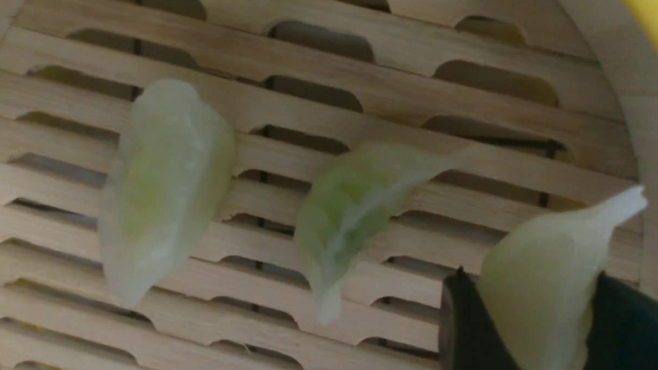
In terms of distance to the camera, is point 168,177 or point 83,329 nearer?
point 168,177

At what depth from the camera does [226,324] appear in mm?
158

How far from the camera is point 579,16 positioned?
12.5cm

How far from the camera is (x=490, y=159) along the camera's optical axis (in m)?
0.140

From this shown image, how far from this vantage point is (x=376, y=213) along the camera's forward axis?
124 millimetres

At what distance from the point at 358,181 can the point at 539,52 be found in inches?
2.41

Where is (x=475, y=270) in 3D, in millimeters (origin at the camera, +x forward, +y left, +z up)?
(146, -43, -25)

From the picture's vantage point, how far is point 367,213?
0.402 feet

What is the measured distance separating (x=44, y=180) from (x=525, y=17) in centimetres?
15.1

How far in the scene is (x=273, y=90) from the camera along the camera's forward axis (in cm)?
14.7

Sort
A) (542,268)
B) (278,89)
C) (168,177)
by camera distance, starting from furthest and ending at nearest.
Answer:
1. (278,89)
2. (168,177)
3. (542,268)

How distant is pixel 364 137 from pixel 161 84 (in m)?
0.057

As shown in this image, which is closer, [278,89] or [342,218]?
[342,218]

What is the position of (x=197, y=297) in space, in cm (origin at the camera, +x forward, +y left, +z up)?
(15.9, 4.2, -3.6)

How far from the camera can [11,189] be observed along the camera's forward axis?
16.0 cm

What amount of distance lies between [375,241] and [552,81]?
6.6 cm

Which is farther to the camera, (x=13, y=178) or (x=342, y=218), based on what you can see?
(x=13, y=178)

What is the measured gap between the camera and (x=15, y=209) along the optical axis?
0.162 m

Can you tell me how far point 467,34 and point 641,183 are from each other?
62 mm

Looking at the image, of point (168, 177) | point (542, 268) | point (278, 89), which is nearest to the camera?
point (542, 268)

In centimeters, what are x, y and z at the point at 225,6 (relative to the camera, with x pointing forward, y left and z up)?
(14.4, 3.0, 5.1)

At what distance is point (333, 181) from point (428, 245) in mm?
39

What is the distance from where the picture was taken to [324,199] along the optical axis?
4.97 inches
